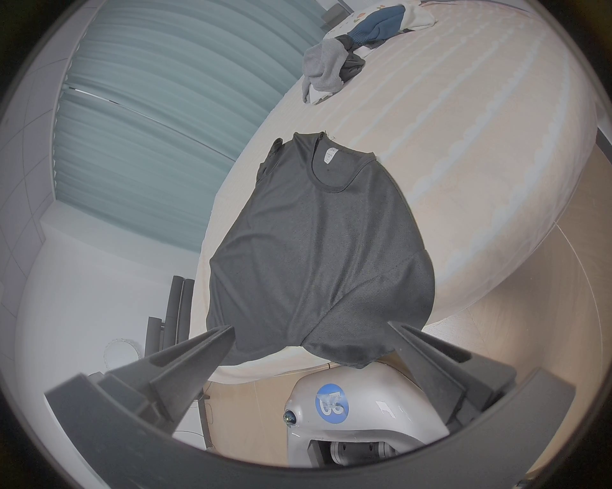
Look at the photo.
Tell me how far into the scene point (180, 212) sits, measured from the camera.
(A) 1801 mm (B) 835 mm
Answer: A
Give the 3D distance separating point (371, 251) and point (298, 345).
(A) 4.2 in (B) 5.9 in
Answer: B
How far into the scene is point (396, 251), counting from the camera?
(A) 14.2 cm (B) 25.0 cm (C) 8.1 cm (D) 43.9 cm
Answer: A
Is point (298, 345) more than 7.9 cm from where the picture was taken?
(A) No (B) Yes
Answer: B
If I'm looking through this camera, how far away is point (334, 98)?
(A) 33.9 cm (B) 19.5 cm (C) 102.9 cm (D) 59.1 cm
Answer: A
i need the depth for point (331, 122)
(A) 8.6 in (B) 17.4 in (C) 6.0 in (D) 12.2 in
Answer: D
